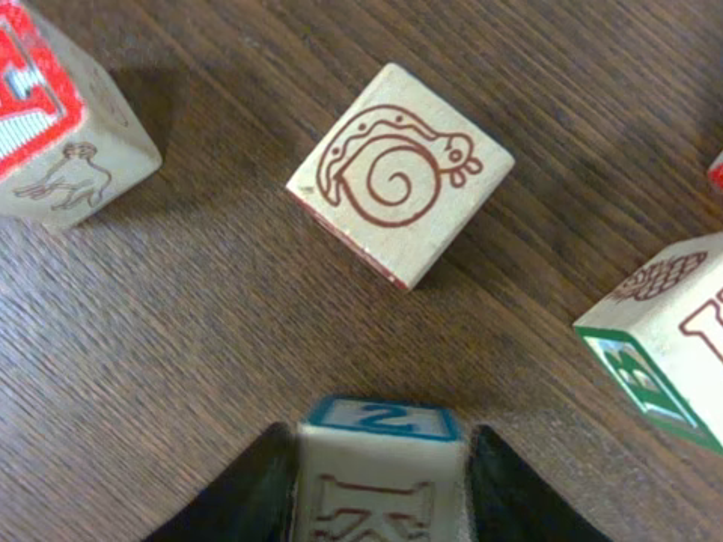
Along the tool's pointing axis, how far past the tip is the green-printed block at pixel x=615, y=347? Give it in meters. 0.013 meters
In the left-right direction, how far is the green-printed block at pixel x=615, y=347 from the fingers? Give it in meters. Right 0.049 meters
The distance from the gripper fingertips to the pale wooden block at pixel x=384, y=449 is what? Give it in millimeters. 7 millimeters
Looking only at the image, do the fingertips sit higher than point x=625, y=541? Yes
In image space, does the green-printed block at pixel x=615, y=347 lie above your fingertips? Yes
